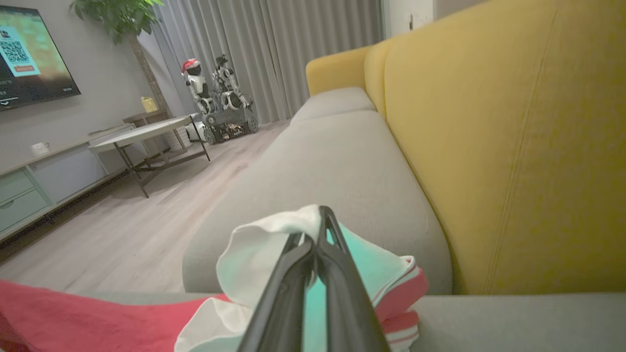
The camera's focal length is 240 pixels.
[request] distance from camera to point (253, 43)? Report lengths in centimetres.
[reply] 316.5 centimetres
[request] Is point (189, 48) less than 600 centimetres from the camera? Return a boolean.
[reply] true
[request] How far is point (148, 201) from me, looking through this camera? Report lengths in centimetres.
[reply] 179.4 centimetres
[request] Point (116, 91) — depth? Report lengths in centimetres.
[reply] 258.5 centimetres
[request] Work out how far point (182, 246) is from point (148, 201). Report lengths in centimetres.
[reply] 90.1 centimetres
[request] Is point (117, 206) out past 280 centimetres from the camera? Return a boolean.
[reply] false
